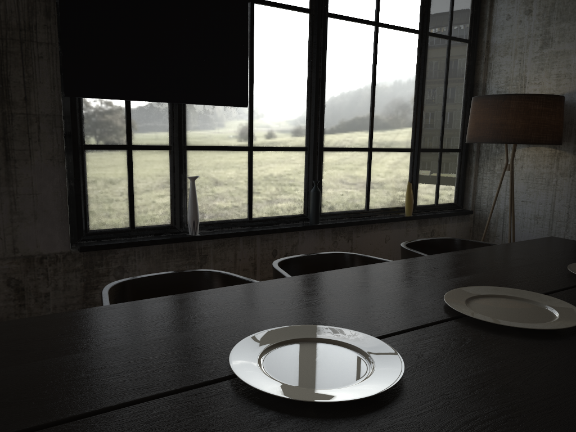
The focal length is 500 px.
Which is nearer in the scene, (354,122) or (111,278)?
(111,278)

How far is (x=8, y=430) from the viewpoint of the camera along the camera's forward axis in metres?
1.15

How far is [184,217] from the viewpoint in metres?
3.50

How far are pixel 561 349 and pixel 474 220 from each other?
3615 mm

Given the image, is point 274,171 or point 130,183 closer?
point 130,183

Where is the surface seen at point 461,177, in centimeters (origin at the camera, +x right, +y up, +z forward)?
(176, 55, 505)

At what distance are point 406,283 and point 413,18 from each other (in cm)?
294

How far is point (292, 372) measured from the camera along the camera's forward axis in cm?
146

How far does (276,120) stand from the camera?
12.5 ft

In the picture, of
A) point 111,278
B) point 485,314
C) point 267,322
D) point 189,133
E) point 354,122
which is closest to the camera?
point 267,322

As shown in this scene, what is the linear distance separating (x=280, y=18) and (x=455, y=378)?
9.97ft

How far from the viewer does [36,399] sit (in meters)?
1.29

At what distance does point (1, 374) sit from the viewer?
1.41 m

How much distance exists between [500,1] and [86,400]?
4.96 meters

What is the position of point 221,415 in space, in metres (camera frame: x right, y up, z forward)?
(-0.16, -0.45, 1.23)

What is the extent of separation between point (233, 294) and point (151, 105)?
66.3 inches

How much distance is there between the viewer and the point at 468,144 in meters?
5.00

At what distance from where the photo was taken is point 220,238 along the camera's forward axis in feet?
11.6

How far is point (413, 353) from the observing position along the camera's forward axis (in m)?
1.62

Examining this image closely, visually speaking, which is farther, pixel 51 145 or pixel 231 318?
pixel 51 145

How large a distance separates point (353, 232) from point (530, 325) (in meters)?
2.48

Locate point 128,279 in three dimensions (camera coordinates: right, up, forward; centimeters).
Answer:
(-77, -23, 242)

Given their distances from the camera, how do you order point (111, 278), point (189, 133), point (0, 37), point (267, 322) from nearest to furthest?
point (267, 322), point (0, 37), point (111, 278), point (189, 133)
